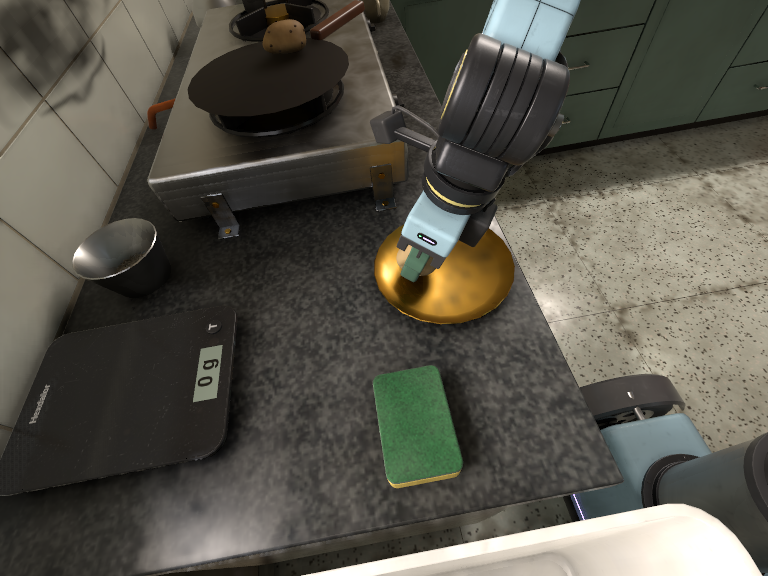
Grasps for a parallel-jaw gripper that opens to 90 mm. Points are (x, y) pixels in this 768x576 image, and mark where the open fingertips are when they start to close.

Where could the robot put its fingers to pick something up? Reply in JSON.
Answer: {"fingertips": [[370, 435], [460, 418]]}

